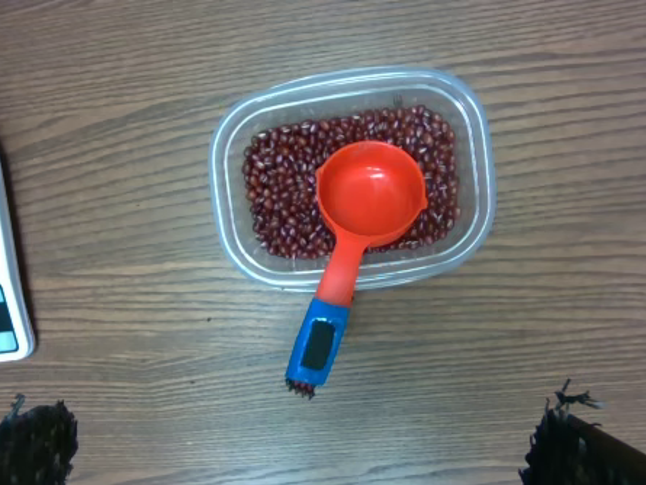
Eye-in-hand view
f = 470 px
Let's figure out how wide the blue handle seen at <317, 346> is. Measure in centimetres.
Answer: 2.2 centimetres
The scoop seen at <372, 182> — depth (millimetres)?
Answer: 286 millimetres
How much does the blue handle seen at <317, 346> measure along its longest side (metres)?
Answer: 0.044 metres
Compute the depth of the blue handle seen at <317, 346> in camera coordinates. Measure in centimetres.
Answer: 25.6 centimetres
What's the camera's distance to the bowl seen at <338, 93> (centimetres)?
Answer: 26.7 centimetres
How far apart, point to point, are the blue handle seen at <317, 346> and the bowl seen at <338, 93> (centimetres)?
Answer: 14.2 centimetres
